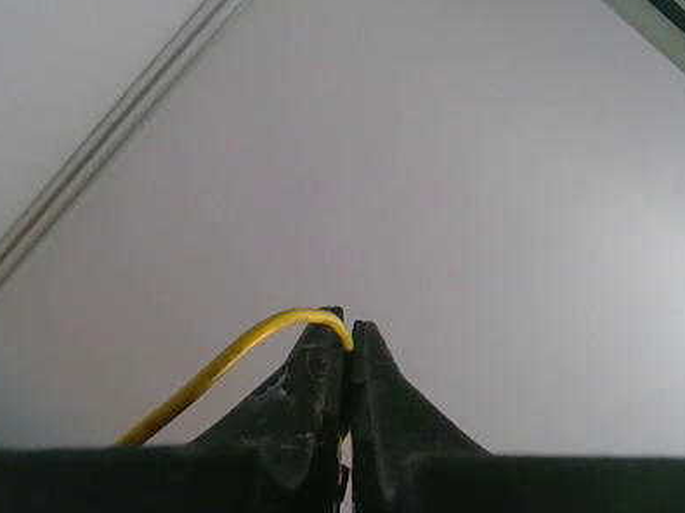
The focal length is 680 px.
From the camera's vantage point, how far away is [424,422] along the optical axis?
87 millimetres

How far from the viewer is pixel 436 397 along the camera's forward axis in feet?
2.798

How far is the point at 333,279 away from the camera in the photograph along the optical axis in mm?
864

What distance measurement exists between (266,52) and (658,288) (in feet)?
1.852

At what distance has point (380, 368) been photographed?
10.8 centimetres

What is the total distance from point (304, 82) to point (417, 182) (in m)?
0.192

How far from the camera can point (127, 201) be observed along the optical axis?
0.900 m

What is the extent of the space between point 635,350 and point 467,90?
376mm

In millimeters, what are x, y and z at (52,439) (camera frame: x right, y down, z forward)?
(-398, 251, 933)

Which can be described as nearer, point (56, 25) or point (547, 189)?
point (56, 25)

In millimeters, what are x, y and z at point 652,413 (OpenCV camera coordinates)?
(375, 190, 815)

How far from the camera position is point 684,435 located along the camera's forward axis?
0.811m

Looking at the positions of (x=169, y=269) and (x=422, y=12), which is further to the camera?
(x=169, y=269)

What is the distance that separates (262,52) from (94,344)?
0.448 m

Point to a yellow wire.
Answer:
(240, 347)

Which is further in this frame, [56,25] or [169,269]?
[169,269]

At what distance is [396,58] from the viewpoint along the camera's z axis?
2.748 ft

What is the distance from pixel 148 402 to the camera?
910 mm
